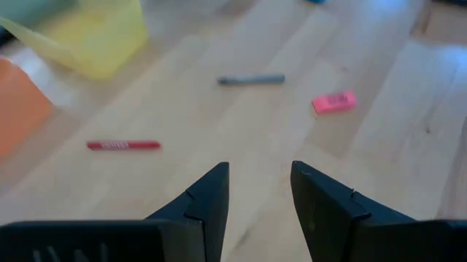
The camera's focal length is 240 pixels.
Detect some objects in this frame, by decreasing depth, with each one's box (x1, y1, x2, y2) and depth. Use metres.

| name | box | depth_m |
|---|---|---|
| gray marker | [217, 74, 285, 85] | 0.315 |
| yellow plastic container | [0, 0, 148, 79] | 0.290 |
| pink eraser | [312, 90, 358, 114] | 0.289 |
| orange plastic container | [0, 57, 52, 156] | 0.284 |
| red crayon | [87, 140, 161, 151] | 0.281 |

